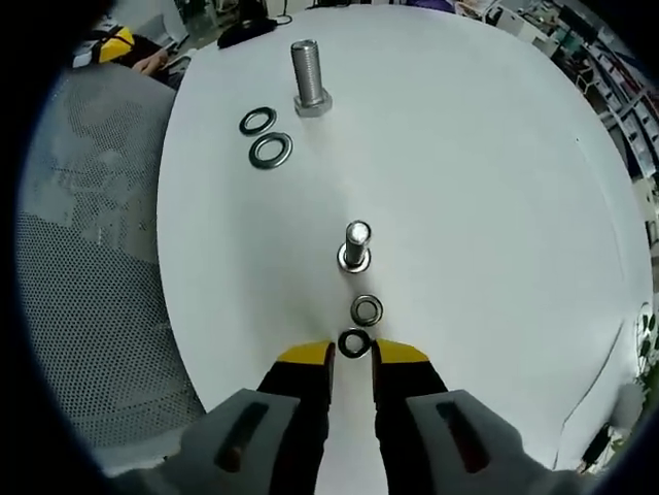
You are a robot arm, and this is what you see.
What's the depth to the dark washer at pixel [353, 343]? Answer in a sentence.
The dark washer at pixel [353, 343] has a depth from the camera of 0.127 m.

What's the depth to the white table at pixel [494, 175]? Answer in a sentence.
The white table at pixel [494, 175] has a depth from the camera of 0.151 m.

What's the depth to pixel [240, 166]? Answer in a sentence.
Pixel [240, 166] has a depth from the camera of 0.155 m.

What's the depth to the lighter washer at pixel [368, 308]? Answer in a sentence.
The lighter washer at pixel [368, 308] has a depth from the camera of 0.131 m.

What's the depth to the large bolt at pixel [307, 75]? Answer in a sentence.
The large bolt at pixel [307, 75] has a depth from the camera of 0.124 m.

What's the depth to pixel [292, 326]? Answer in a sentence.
Pixel [292, 326] has a depth from the camera of 0.130 m.

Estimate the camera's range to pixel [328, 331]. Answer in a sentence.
The camera is separated from pixel [328, 331] by 0.129 m.

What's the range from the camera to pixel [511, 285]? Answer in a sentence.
Looking through the camera, pixel [511, 285] is about 0.131 m away.

